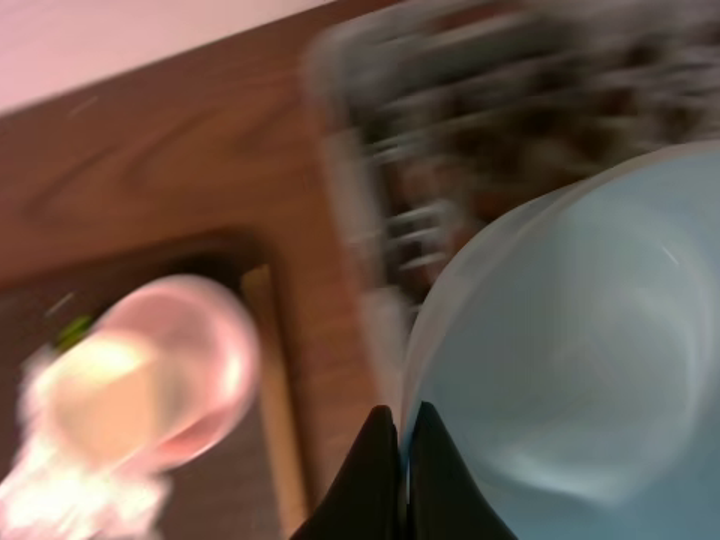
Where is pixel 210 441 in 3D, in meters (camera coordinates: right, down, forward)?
(-0.094, 0.109, 0.316)

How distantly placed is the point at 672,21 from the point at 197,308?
38.6cm

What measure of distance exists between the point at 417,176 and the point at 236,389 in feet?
0.64

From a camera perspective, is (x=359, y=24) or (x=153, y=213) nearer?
(x=359, y=24)

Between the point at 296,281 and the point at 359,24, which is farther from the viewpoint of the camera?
the point at 296,281

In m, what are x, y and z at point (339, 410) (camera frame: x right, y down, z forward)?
(-0.014, 0.101, 0.352)

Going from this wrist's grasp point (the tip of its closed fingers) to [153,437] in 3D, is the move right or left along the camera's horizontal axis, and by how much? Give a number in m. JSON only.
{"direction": "left", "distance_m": 0.123}

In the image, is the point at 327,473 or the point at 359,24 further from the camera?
the point at 327,473

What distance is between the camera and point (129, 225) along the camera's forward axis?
416 mm

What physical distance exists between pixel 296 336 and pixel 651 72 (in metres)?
0.32

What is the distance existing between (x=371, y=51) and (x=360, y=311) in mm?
178

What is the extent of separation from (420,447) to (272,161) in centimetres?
35.5

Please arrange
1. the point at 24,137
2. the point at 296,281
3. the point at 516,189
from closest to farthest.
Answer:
the point at 516,189, the point at 296,281, the point at 24,137

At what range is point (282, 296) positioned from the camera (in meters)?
0.38

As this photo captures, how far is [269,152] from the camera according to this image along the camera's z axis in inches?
15.82

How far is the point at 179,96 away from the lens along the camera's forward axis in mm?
429

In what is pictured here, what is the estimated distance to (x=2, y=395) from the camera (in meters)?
0.41

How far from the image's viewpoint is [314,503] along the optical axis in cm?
34.3

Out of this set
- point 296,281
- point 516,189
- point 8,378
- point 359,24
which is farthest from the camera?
point 8,378

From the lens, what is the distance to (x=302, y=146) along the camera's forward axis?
396mm

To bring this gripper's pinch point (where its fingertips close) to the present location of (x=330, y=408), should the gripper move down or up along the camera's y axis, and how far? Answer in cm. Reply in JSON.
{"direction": "down", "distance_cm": 6.6}

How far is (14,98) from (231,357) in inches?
12.94

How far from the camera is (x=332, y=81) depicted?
0.30 meters

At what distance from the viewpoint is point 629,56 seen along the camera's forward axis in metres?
0.34

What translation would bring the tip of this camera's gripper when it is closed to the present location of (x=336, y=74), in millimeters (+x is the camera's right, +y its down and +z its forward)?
(-20, -156, 208)

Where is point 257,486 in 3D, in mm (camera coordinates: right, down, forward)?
(-72, 154, 352)

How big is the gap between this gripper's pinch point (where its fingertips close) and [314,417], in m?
0.27
